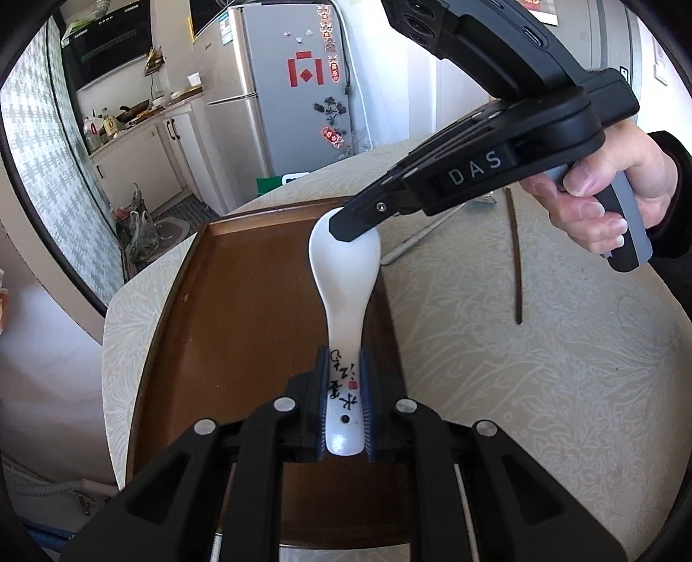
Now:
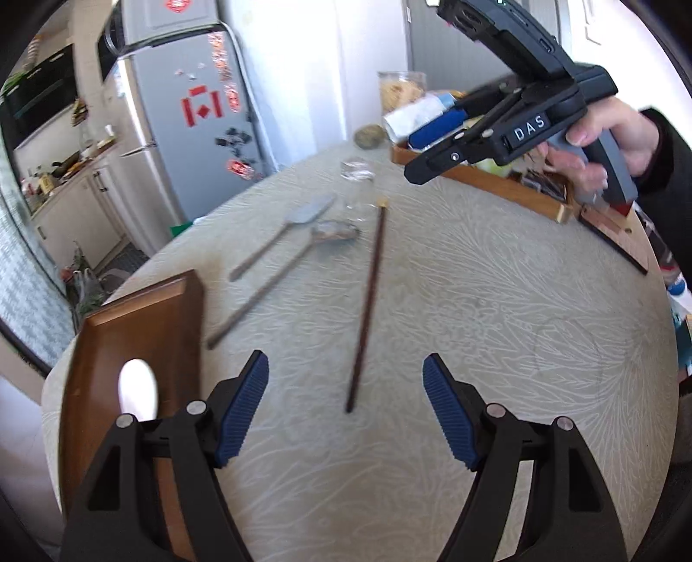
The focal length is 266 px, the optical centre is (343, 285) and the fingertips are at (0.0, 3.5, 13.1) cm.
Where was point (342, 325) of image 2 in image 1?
[501, 263]
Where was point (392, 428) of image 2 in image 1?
[546, 340]
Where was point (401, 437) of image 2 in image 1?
[552, 347]
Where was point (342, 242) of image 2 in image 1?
[483, 206]
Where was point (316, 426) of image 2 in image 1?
[496, 332]
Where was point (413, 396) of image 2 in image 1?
[555, 320]
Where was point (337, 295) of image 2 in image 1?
[491, 242]
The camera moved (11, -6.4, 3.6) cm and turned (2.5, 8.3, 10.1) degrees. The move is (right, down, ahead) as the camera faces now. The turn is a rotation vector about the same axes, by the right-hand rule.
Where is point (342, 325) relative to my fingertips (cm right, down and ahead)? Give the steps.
Same point in image 1: (501, 263)
Lens distortion: too large to triangulate
Depth by eye: about 20.0 cm
Right of the camera = (x - centre x) * depth / focal length = (342 - 343) * 20.0 / 266 = -0.1 cm
Down from the camera = (y - centre y) * depth / focal length = (325 - 285) * 20.0 / 266 = 3.0 cm
From the fingertips = (right, down, depth) - fingertips = (-0.1, 3.0, 20.0) - (0.0, 3.5, 13.1) = (-0.1, -0.5, 6.9) cm
If I closed now, would that point be between the fingertips? no
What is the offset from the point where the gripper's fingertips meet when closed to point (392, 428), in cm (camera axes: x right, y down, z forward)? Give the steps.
Same point in image 1: (546, 340)
Lens distortion: too large to triangulate
Depth by eye: about 14.4 cm
Right of the camera: about 3.0 cm
Down from the camera: about 8.8 cm
From the fingertips = (right, down, depth) - fingertips = (3.0, 8.8, 14.4) - (0.0, 3.5, 13.1) = (3.0, 5.3, 1.3) cm
If I closed now, would that point be between the fingertips? no
